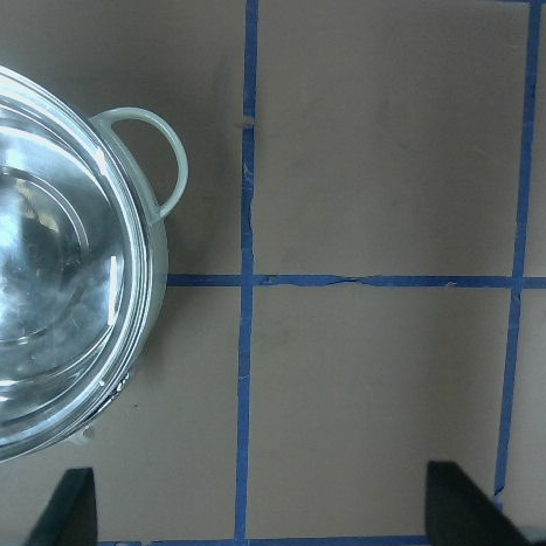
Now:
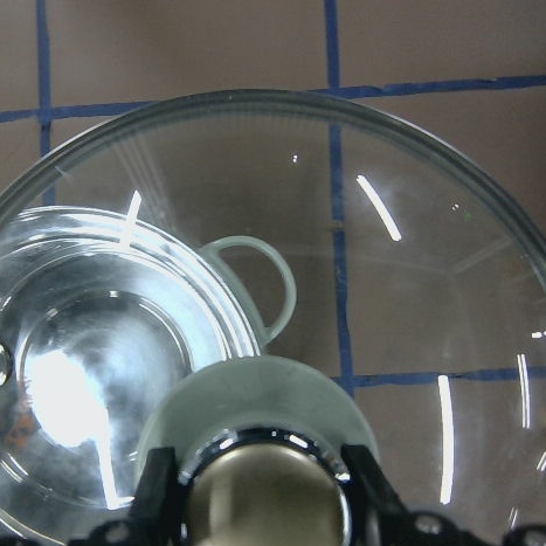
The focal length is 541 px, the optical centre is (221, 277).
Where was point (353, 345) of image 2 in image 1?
[255, 244]
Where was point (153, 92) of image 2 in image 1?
out of view
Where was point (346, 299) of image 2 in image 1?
[252, 198]
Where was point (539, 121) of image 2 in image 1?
[455, 31]
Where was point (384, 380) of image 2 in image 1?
[282, 280]
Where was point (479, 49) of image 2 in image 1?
out of view
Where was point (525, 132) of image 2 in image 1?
[440, 42]
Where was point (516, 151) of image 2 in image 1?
[429, 60]
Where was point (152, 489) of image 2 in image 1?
on the gripper
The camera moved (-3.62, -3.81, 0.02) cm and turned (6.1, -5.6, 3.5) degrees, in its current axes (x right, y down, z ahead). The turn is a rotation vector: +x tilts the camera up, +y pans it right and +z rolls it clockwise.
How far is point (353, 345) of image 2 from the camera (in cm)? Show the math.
Match in image 1: (255, 244)
Lens distortion: small
Corrected for the turn = (255, 244) rotated by (-6.1, 5.6, -3.5) degrees = (308, 298)
Disparity in y = 298 - 345 = -47 px
Pixels from centre = 298 - 277 = 21 px
Depth = (focal length · move down - pixels from centre · move ahead) / disparity = (541 · (-3.81) - 21 · 0.02) / (-47) = (-2061.21 - 0.42) / (-47) = -2061.63 / (-47) = 43.9 cm
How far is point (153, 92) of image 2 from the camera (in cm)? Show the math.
Match in image 1: out of view, so can't triangulate
Depth ≈ 44.6 cm
